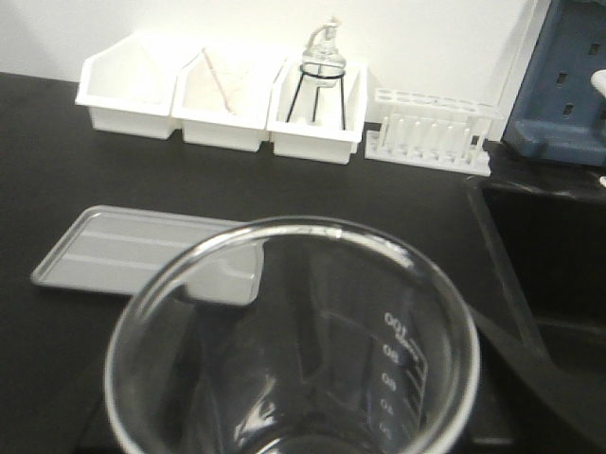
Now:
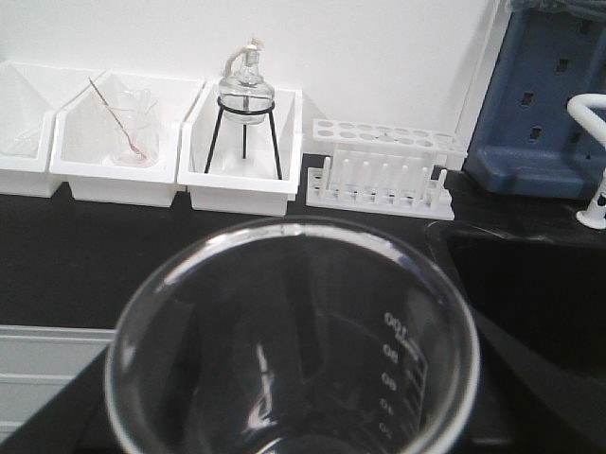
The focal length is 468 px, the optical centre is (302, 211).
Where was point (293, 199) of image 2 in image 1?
[355, 151]
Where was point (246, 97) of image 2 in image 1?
[323, 66]
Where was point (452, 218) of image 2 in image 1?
[488, 174]
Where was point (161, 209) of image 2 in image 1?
[250, 153]
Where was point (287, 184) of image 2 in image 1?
[353, 134]
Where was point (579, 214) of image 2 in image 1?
[601, 178]
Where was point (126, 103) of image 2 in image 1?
[224, 70]
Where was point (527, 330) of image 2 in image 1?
[550, 277]
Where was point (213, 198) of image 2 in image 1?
[292, 145]
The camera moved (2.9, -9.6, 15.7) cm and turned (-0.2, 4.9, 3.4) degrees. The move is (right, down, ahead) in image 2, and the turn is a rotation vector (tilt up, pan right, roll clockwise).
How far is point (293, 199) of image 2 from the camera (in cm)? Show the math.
Match in image 1: (355, 151)
Lens distortion: small
Without the rotation = (355, 151) rotated by (0.2, -4.9, -3.4) degrees = (311, 148)
Shift in y = 148 - 199 = -51 px
Pixels from centre = 148 - 211 = -63 px
Depth = (focal length * move down - pixels from centre * move ahead) / shift = (468 * (-9.6) - (-63) * 15.7) / (-51) = (-4492.8 - (-989.1)) / (-51) = -3503.7 / (-51) = 68.7 cm
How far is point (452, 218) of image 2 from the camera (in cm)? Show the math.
Match in image 1: (488, 174)
Lens distortion: small
Without the rotation = (488, 174) rotated by (0.2, -4.9, -3.4) degrees = (441, 164)
Shift in y = 164 - 218 = -54 px
Pixels from centre = 164 - 211 = -47 px
Depth = (focal length * move down - pixels from centre * move ahead) / shift = (468 * (-9.6) - (-47) * 15.7) / (-54) = (-4492.8 - (-737.9)) / (-54) = -3754.9 / (-54) = 69.5 cm
